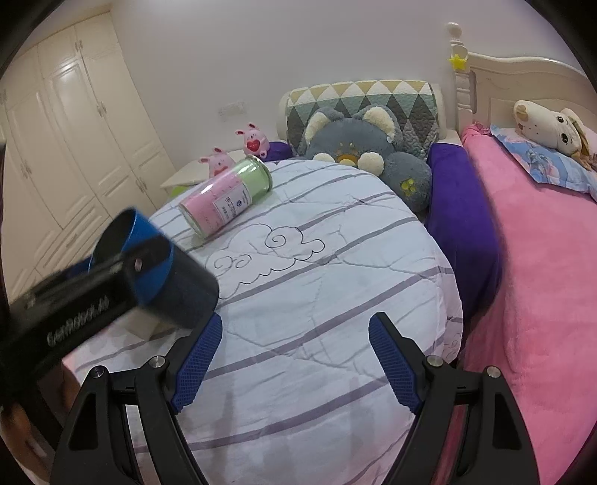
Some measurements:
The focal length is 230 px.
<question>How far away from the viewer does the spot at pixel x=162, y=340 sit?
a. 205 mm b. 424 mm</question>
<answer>a.</answer>
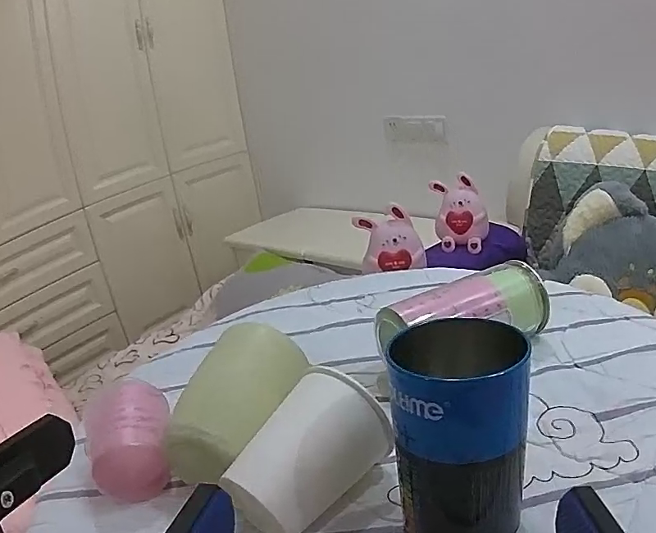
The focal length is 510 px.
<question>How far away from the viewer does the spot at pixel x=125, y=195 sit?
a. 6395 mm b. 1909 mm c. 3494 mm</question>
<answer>b.</answer>
